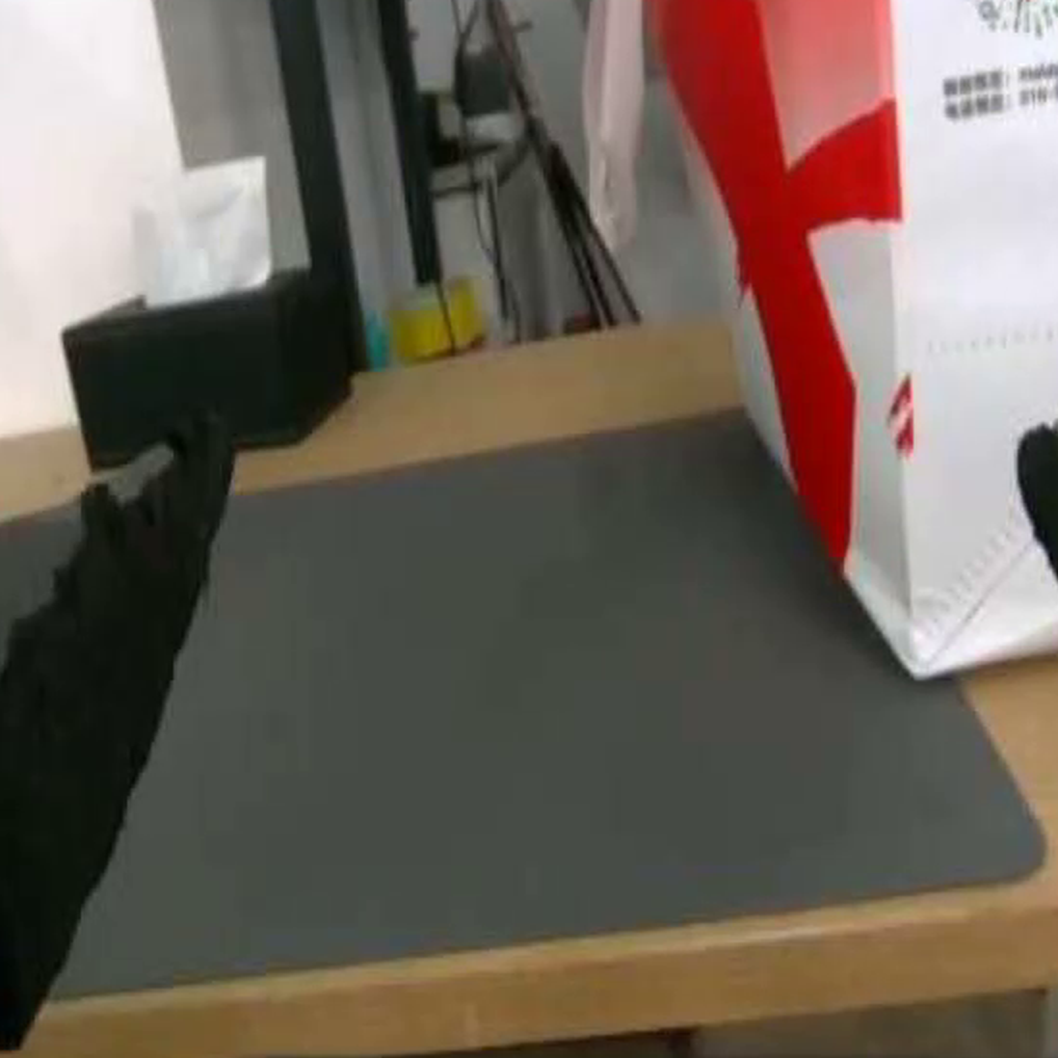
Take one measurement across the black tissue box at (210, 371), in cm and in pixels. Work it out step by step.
Physical size ≈ 22.8 cm
Opposite edges: (75, 398), (346, 345)
Size in pixels = √((346 − 75)² + (398 − 345)²) = 276 px
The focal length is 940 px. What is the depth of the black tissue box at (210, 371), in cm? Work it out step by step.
Depth = focal length × physical size / size in pixels = 940 × 22.8 / 276 = 77.7 cm
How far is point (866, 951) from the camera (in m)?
0.29
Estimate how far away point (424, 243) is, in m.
1.57
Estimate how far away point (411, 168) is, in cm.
152.8
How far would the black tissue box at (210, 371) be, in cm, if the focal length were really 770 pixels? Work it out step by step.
Depth = focal length × physical size / size in pixels = 770 × 22.8 / 276 = 63.6 cm
